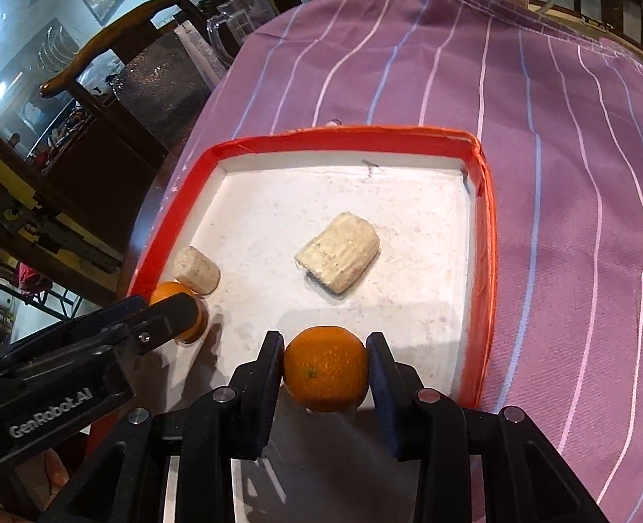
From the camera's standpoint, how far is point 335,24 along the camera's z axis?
0.242 meters

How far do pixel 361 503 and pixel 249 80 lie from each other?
0.346 meters

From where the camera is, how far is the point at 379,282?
0.145 metres

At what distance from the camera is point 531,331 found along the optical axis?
0.107 metres

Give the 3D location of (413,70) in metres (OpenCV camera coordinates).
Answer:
(0.076, -0.157, 0.194)

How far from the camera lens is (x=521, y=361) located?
0.103 metres

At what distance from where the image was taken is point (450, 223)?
146 millimetres

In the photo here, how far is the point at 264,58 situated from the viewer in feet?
0.810

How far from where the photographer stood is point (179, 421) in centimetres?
6.6

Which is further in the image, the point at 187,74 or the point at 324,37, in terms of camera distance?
the point at 187,74

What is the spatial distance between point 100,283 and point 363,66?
4.098ft

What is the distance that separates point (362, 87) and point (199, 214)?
0.549 ft

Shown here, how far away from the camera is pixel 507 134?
6.05 inches

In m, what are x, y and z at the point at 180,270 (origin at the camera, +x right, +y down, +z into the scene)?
(-0.085, 0.005, 0.161)

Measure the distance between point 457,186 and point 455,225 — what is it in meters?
0.028

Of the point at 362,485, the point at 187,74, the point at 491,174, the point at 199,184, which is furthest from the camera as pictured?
the point at 187,74

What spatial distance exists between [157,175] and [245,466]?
1.262ft

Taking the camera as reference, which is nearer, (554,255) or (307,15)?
(554,255)

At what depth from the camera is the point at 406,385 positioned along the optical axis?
0.272 ft

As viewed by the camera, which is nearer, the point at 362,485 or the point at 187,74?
the point at 362,485

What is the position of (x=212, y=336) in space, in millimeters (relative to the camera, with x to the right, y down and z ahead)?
(-66, 45, 164)

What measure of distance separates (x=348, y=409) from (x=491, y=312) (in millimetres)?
76

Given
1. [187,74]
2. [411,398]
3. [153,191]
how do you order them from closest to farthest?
[411,398] < [153,191] < [187,74]
